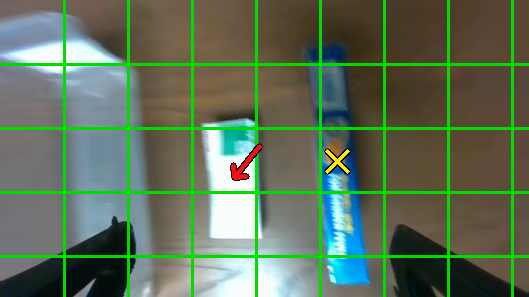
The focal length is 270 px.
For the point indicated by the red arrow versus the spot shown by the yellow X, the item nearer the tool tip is the spot shown by the yellow X.
